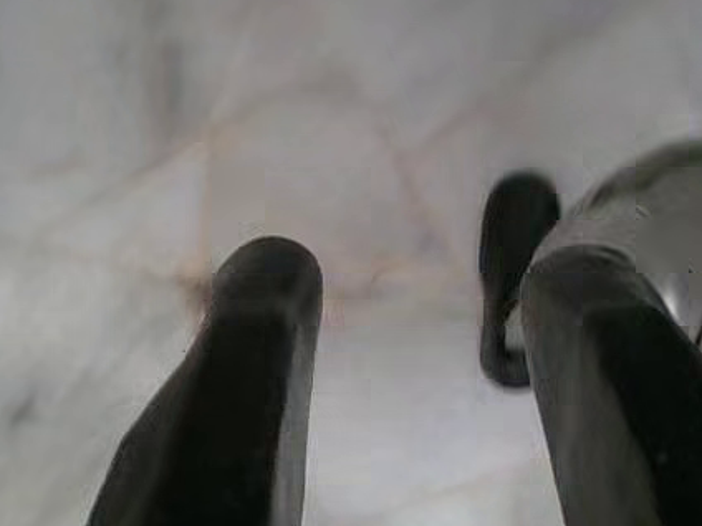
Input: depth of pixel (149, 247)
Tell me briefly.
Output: Depth: 24.1 inches.
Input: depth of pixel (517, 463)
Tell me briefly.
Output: Depth: 23.7 inches.
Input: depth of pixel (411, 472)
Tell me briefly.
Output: Depth: 24.1 inches.
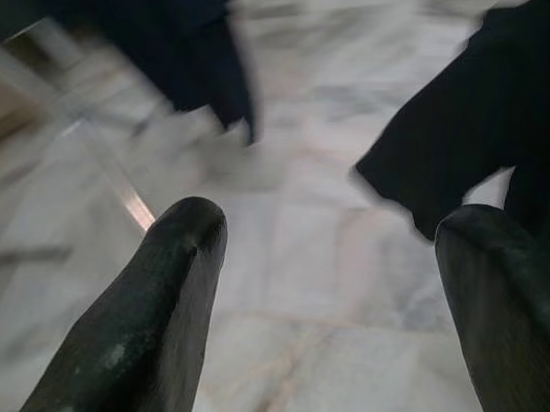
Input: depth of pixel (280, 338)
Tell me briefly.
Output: Depth: 31.9 inches.
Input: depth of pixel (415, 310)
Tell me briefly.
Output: Depth: 29.6 inches.
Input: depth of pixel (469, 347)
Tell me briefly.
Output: Depth: 3.3 inches.
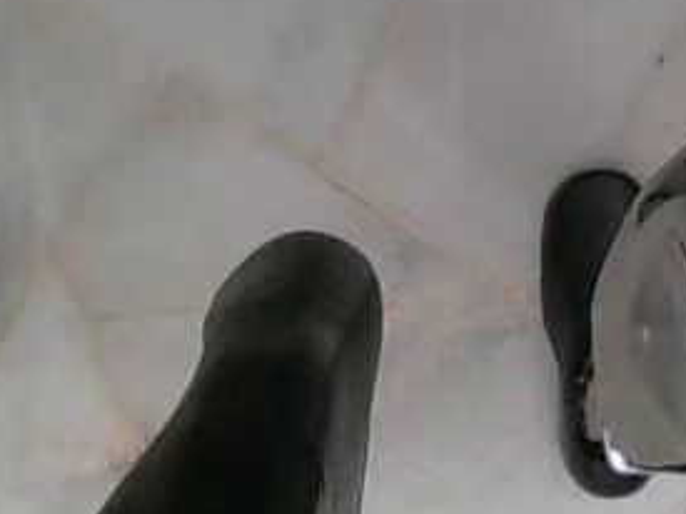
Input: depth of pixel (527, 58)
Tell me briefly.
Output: Depth: 22.0 inches.
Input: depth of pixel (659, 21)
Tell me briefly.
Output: Depth: 21.5 inches.
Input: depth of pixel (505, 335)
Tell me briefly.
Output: Depth: 23.0 inches.
